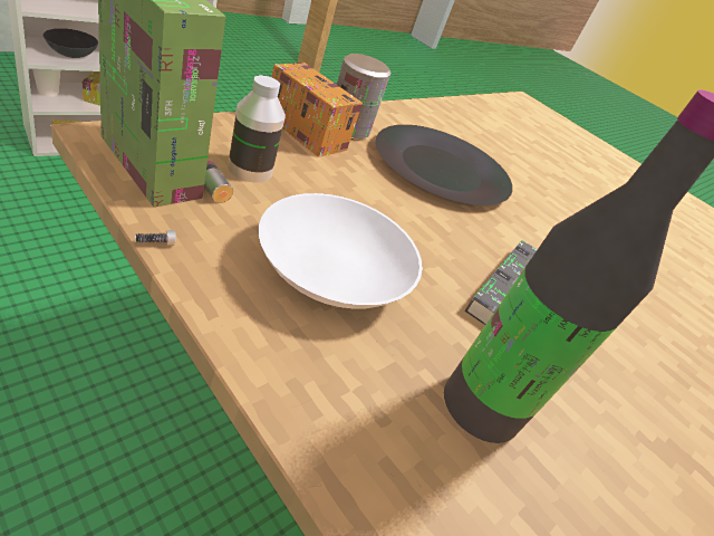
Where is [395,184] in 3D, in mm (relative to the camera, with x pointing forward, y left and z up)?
(741, -56, 120)

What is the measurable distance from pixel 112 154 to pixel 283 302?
290 mm

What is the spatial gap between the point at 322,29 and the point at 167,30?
7.452 ft

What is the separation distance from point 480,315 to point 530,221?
0.907ft

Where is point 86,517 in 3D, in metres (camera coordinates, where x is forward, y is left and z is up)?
(0.849, 0.458, -0.422)

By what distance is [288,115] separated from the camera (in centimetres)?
74.9

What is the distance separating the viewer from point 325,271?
54.5 cm

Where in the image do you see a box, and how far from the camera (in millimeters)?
[316,108], 707 millimeters

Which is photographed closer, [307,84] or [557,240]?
[557,240]

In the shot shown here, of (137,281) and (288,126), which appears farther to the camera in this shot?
(137,281)

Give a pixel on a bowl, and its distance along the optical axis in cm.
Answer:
[339,250], 58.0 cm

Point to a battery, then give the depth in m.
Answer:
(216,184), 0.570 m

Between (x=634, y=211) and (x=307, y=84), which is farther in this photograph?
(x=307, y=84)

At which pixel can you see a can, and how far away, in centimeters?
(364, 87), 75.0 centimeters

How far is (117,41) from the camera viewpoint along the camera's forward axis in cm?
50.5

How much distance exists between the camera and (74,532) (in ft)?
2.717

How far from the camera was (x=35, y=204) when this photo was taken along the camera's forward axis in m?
1.352

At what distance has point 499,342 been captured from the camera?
401mm

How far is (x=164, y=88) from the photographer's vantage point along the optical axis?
464 mm

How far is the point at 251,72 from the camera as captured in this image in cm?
243.4

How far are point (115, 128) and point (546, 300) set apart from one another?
49.1 cm
